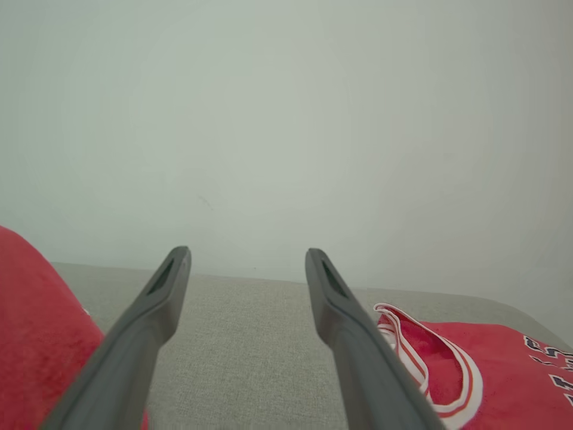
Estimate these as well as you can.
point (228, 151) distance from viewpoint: 65 centimetres
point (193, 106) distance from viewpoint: 63 centimetres
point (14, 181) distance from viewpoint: 70 centimetres
